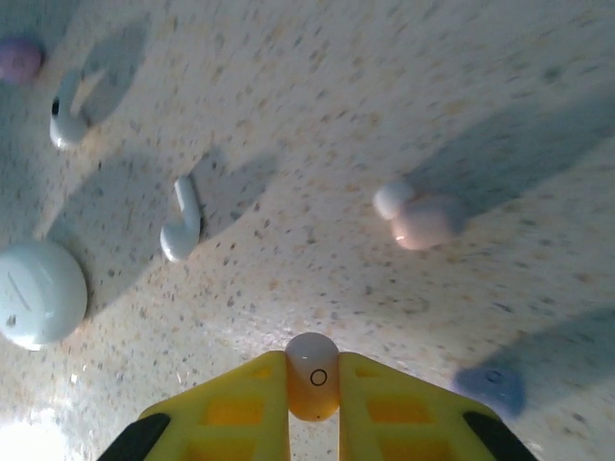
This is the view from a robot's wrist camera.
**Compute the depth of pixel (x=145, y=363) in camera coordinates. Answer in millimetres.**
Depth: 167 millimetres.

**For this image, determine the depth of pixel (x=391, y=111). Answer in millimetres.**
It's roughly 120 millimetres from the lens.

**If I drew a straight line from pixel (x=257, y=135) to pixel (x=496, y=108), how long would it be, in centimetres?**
About 7.9 centimetres apart.

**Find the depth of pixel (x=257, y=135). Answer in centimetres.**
Close to 13.7 centimetres.

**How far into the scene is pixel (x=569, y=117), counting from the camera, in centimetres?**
It's 10.4 centimetres away.

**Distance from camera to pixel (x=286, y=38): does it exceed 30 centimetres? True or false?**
False

